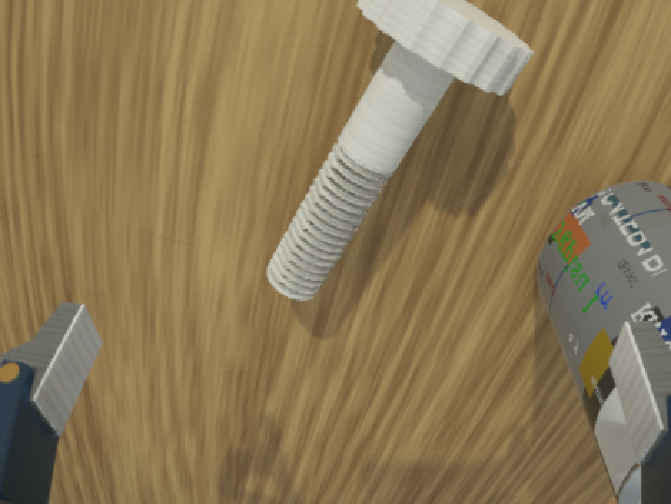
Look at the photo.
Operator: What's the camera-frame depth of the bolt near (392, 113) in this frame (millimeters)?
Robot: That's 151 millimeters.
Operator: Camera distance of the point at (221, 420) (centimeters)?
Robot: That's 28.4 centimeters.
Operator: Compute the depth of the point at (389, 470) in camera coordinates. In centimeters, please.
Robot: Close to 31.0 centimeters.
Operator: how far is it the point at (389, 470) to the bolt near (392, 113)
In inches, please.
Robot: It's about 8.9 inches.
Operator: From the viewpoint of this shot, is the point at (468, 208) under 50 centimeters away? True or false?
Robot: true
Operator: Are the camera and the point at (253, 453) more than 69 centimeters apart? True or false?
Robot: false
